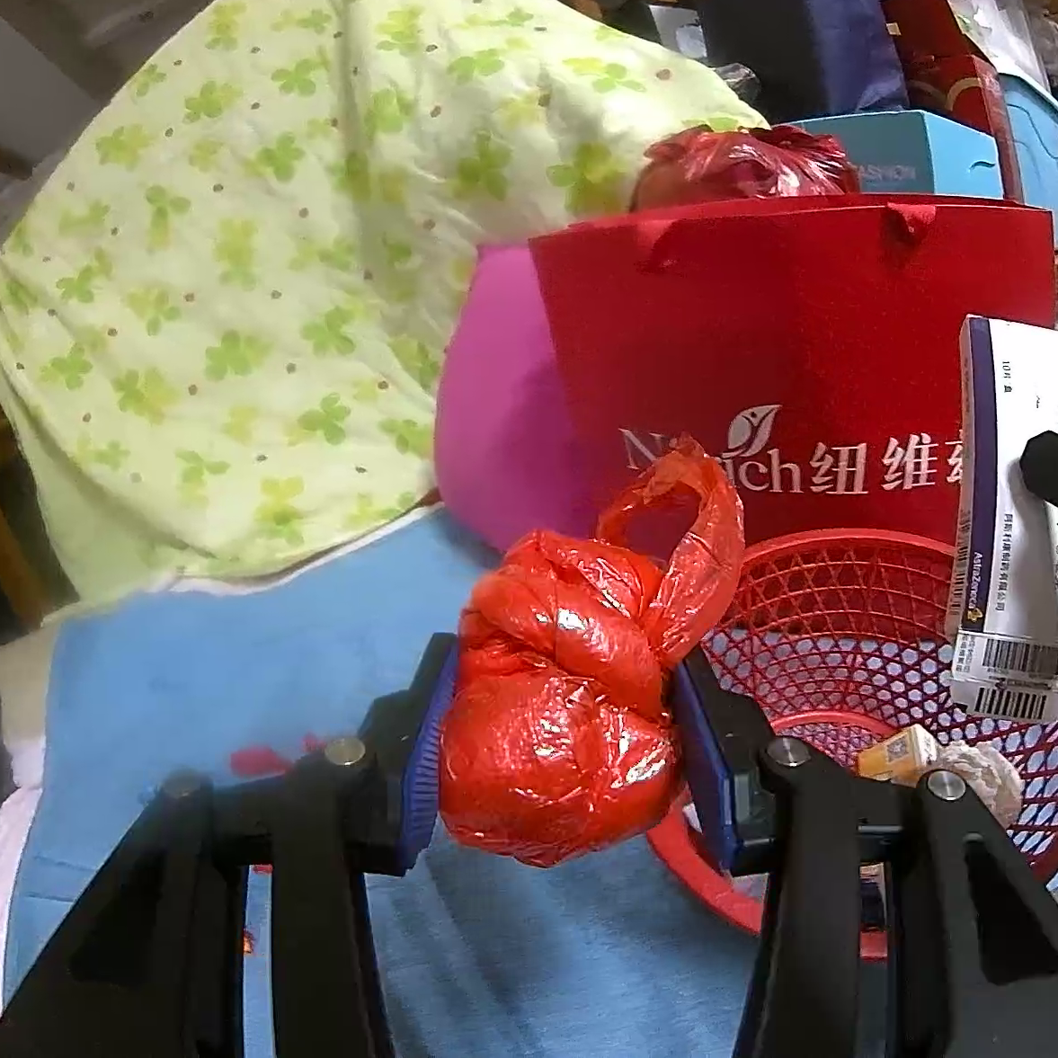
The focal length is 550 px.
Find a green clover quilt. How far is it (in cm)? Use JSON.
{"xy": [246, 249], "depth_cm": 86.0}
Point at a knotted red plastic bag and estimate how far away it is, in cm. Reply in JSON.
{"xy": [570, 698], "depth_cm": 9.9}
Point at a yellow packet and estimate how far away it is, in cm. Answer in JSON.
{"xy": [896, 753], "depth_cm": 24.9}
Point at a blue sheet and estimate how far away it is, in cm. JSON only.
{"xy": [246, 680], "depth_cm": 55.2}
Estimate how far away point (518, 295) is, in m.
0.59
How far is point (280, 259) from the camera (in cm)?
89.0
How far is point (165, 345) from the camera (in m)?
0.84
